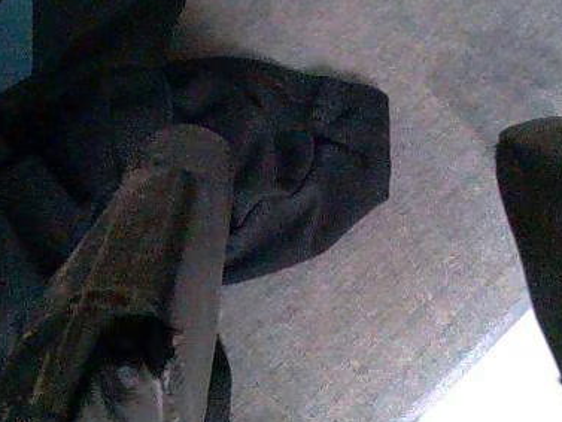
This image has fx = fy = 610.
> depth from camera for the cloth at (266, 161)
A rough figure will do.
~200mm
> What distance is point (513, 60) from the camera at? A rough figure will do.
~224mm
> Quick one: depth of point (434, 383)? A rough figure will do.
~198mm
> Along the viewing direction, how far away is point (462, 63)? A rough figure will do.
~226mm
> Is point (404, 170) less than 100mm away from where the picture was taken?
Nope
